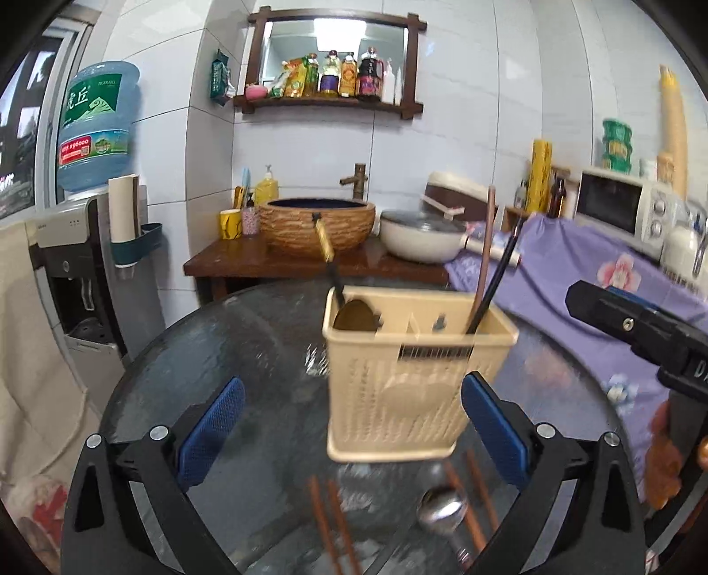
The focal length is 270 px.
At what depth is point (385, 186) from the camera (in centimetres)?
108.7

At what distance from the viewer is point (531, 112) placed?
3.016 ft

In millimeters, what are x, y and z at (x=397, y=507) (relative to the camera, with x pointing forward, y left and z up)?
(190, -40, -191)

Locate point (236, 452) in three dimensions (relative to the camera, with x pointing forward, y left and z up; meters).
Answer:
(0.229, 0.121, -0.160)

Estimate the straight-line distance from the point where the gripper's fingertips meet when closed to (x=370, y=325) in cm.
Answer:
8.2

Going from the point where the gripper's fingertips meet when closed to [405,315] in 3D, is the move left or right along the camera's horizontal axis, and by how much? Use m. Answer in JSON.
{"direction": "right", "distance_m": 0.047}

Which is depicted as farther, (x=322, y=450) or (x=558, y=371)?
(x=558, y=371)

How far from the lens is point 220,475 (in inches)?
7.83

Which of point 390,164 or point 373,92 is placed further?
point 390,164

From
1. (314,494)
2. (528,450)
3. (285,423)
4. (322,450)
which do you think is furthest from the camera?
(285,423)

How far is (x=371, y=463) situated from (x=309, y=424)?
3.26 inches

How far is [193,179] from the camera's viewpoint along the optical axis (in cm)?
68.7

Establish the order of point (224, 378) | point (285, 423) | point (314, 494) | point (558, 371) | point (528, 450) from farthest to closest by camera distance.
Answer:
point (558, 371)
point (224, 378)
point (285, 423)
point (314, 494)
point (528, 450)

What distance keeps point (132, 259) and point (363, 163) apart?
0.92 meters

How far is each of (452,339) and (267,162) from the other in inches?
43.51

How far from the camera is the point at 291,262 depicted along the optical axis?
73.8cm

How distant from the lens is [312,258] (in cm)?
77.7

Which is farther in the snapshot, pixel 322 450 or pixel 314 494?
pixel 322 450

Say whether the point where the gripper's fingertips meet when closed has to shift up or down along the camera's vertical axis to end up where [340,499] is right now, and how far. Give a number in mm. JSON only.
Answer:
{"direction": "down", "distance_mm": 148}

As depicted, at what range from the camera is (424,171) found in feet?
3.50

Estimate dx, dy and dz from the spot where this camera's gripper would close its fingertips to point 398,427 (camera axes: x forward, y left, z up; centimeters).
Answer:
(8.4, -3.9, -7.8)

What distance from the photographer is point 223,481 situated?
0.19 m

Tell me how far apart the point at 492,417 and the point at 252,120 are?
1235 millimetres

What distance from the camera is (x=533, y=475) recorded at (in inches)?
1.82

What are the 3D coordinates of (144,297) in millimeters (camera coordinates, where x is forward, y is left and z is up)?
(693, 682, 2)

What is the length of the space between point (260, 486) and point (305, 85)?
116.4cm

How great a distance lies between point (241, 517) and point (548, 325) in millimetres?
799
